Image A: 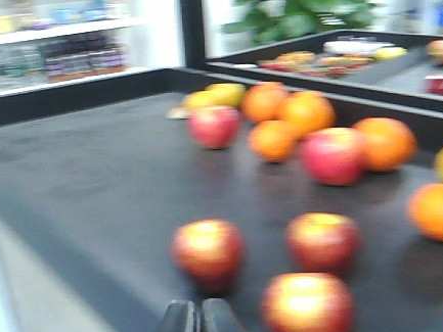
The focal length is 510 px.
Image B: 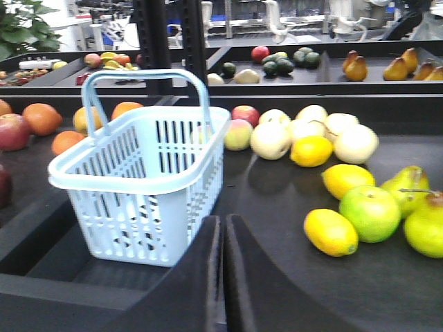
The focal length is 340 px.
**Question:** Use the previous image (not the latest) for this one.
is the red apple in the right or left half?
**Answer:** Right.

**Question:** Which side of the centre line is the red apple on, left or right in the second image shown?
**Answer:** Left.

